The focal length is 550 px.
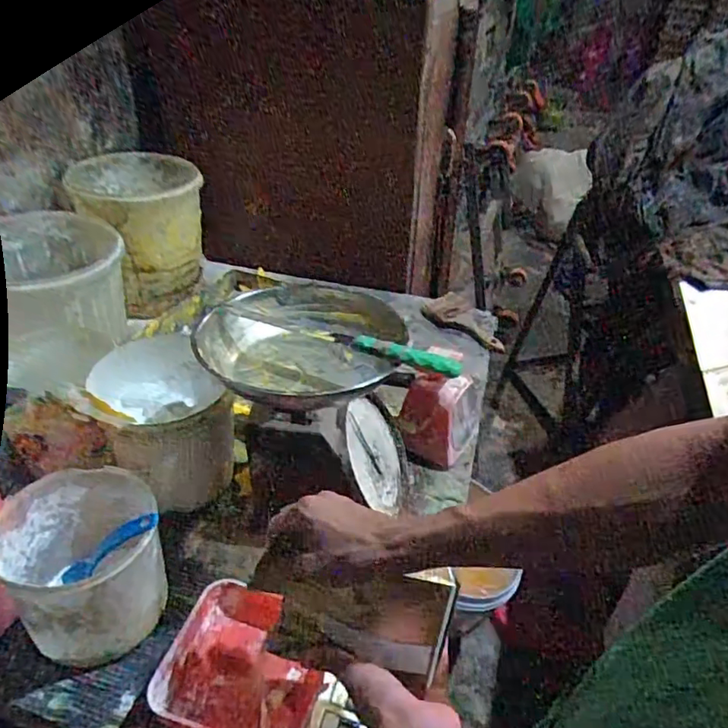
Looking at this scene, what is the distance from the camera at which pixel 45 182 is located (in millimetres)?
1057

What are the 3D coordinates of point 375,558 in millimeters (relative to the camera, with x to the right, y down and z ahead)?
(8, 149, 425)

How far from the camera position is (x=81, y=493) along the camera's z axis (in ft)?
2.12

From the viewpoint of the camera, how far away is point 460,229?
2681 mm

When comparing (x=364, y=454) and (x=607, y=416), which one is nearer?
(x=364, y=454)

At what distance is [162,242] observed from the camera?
1.08m

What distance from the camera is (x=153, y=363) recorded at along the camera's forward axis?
82.0 centimetres

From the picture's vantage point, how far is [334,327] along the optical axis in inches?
28.09

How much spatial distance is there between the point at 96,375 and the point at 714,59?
1586 mm

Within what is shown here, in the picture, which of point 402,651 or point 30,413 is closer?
point 402,651

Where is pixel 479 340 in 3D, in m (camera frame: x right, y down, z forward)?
(0.249, -0.051, 1.185)

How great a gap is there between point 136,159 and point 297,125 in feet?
1.28

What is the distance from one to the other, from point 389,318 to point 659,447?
1.362 feet

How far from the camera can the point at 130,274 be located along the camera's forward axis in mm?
1084

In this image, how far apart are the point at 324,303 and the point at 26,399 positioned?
387 mm

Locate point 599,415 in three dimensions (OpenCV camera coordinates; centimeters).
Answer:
(80.1, 17.4, 187.5)

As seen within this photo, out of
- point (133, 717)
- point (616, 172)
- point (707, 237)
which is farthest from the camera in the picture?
point (616, 172)

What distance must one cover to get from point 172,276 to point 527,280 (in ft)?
5.48

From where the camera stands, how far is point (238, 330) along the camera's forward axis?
689 mm

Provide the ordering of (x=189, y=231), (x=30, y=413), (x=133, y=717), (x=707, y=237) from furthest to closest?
1. (x=707, y=237)
2. (x=189, y=231)
3. (x=30, y=413)
4. (x=133, y=717)

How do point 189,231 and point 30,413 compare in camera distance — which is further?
point 189,231

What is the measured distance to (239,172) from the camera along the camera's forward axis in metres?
1.18

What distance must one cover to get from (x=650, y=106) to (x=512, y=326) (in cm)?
90.9
